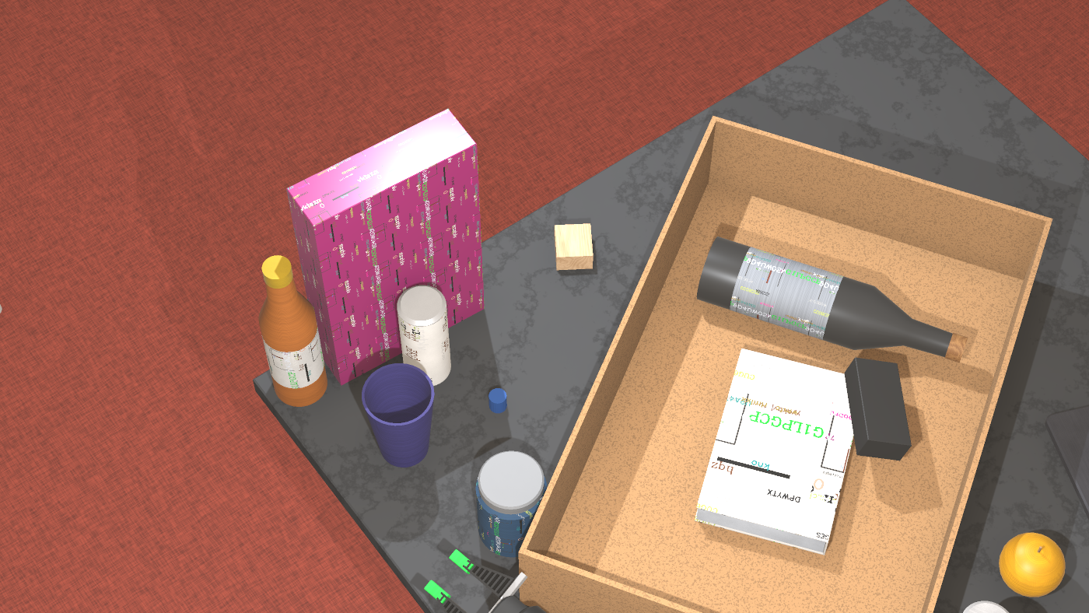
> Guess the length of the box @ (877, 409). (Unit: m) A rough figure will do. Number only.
0.1
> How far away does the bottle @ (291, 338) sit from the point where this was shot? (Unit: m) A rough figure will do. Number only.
2.0
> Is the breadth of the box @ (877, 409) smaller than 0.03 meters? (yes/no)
No
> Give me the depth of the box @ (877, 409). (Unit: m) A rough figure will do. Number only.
2.0
